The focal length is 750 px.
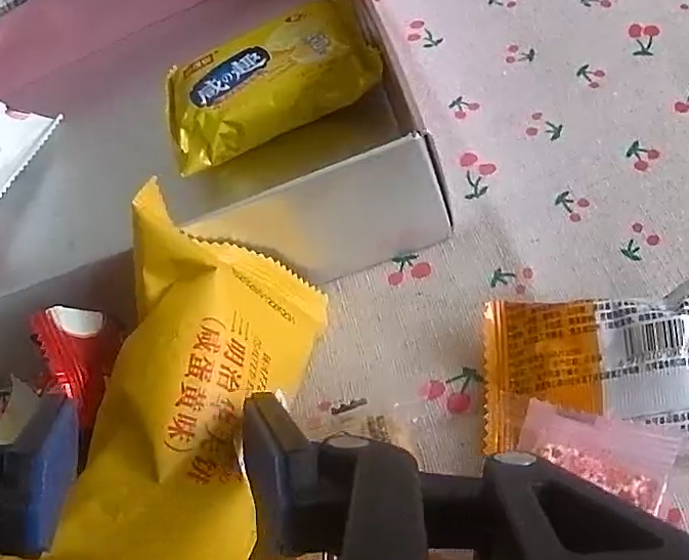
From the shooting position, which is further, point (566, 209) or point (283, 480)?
point (566, 209)

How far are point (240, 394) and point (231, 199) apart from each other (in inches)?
5.58

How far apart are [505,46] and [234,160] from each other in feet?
0.370

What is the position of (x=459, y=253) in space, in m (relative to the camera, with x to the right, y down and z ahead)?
(0.035, -0.008, 0.233)

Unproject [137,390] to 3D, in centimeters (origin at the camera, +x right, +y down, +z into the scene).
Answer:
(-3.8, 2.1, 13.7)

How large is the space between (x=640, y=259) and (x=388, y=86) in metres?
0.105

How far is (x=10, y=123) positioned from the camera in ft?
1.049

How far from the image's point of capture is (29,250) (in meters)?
0.299

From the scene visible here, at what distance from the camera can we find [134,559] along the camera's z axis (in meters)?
0.124

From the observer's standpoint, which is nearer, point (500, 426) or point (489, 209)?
point (500, 426)

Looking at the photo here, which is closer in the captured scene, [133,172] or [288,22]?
[288,22]

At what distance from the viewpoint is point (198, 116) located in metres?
0.269

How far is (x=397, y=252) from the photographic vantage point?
237mm

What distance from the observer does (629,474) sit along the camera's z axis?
6.21 inches

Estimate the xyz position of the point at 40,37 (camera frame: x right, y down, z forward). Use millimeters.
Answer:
(-152, -125, 354)

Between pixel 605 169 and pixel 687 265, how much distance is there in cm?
4.3

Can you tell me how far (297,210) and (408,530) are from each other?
0.472 ft

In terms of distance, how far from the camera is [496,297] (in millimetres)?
220

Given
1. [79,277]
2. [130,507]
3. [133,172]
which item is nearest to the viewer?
[130,507]

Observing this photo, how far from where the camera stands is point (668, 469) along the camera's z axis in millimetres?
155

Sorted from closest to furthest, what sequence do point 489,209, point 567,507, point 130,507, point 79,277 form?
point 567,507
point 130,507
point 79,277
point 489,209

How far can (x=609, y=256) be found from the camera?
0.216 metres

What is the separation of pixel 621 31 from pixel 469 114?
0.069 metres
